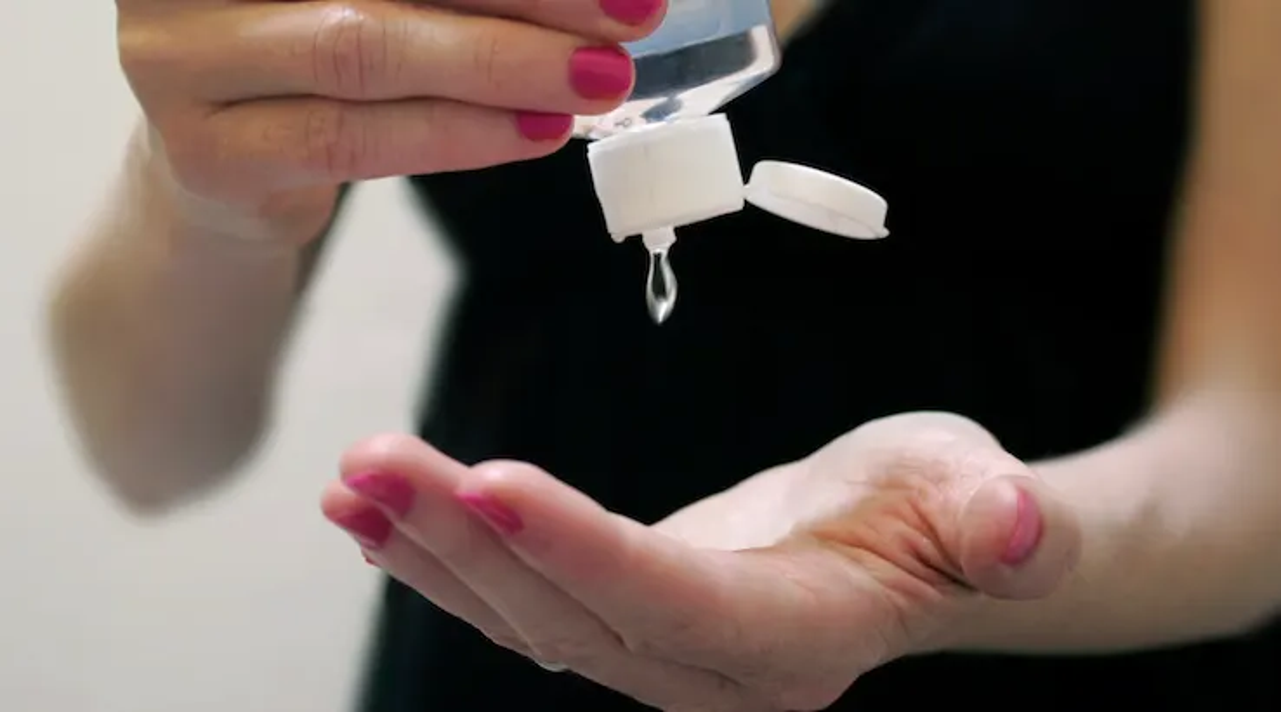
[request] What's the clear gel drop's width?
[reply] 5 millimetres
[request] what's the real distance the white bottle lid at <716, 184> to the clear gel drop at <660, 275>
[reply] 28 millimetres
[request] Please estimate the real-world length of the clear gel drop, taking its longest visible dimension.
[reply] 17 millimetres
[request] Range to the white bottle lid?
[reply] 334 millimetres
